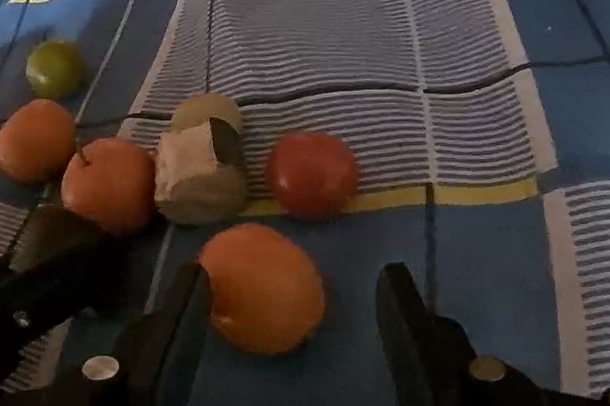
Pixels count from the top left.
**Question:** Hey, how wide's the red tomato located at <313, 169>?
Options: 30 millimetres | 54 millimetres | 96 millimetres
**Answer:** 30 millimetres

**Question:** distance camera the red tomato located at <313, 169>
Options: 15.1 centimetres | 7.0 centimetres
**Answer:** 15.1 centimetres

